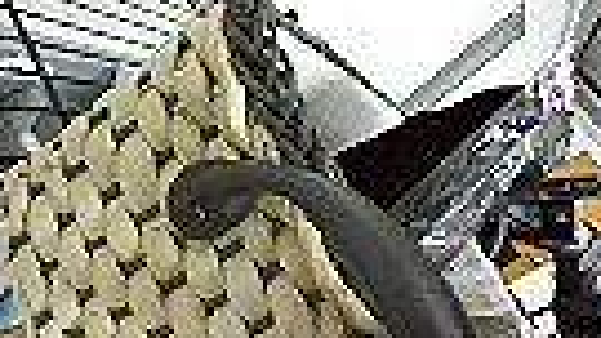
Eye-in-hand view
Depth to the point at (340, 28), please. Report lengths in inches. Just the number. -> 40.8
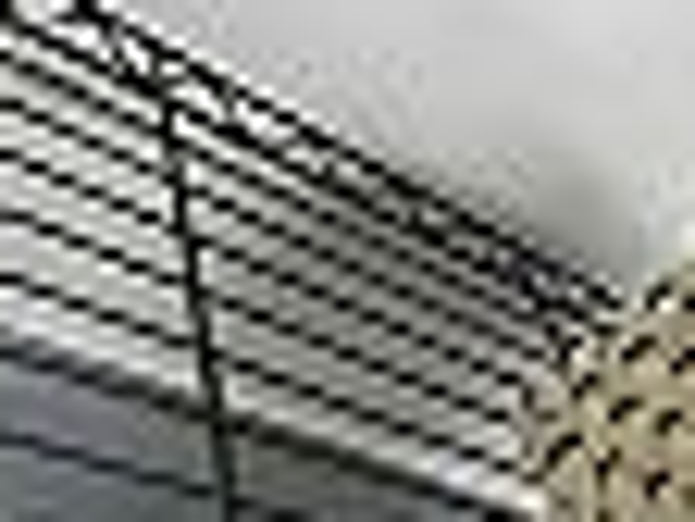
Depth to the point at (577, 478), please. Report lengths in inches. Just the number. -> 16.2
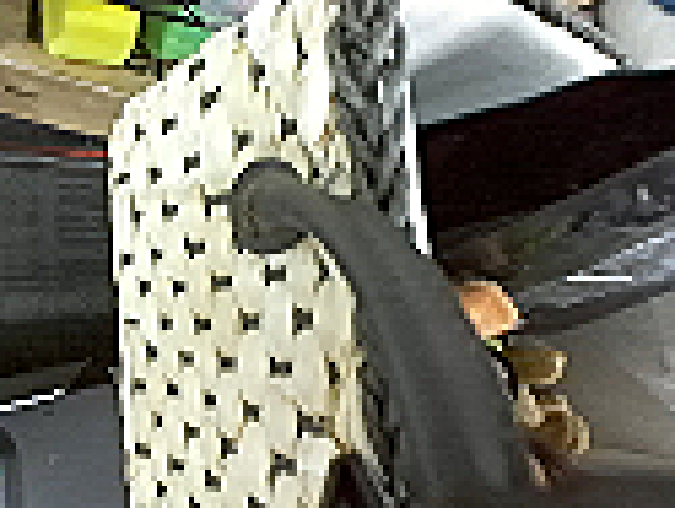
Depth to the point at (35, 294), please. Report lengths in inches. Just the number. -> 27.5
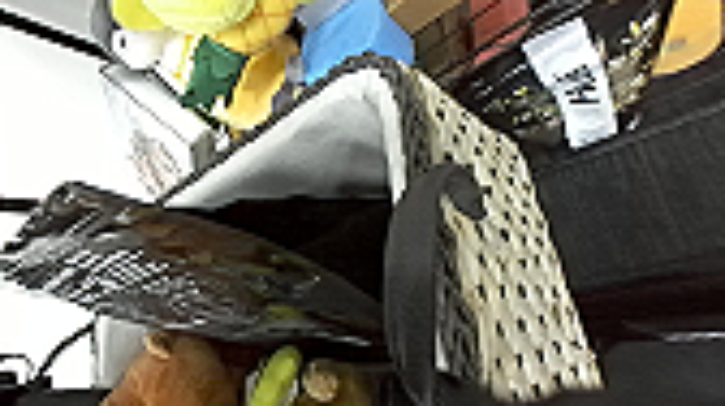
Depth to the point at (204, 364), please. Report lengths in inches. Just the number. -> 14.6
